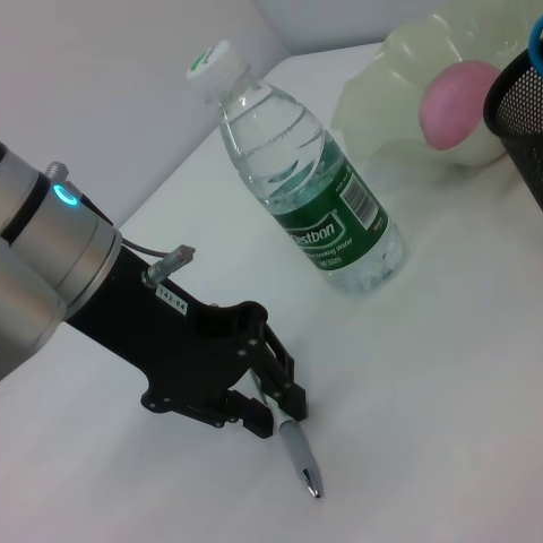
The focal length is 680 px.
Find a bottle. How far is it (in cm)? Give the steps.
Position in the image: (289, 161)
Opposite edges: (205, 53), (383, 282)
Span in pixels = √((383 − 205)² + (282 − 53)²) = 290 px
True span ≈ 17.9 cm
Depth = focal length × true span ÷ span in pixels = 680 × 17.9 ÷ 290 = 42.0 cm
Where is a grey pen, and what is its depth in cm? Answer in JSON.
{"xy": [289, 429], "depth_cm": 40.1}
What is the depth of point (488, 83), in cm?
43.6
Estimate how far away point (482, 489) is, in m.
0.301
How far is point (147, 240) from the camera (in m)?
0.777
